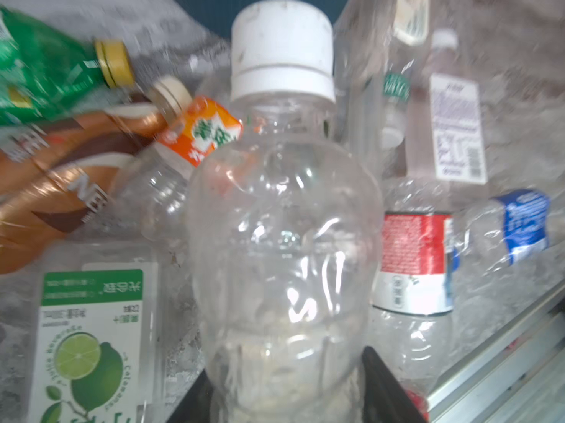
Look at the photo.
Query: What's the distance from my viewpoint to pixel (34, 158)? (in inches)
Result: about 5.8 inches
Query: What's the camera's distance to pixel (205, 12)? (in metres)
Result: about 0.227 metres
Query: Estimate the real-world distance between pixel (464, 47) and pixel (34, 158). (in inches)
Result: about 16.4 inches
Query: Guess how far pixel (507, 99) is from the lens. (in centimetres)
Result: about 30.2 centimetres
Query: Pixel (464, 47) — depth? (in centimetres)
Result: about 30.3 centimetres
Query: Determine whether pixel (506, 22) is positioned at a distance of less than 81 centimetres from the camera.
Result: yep
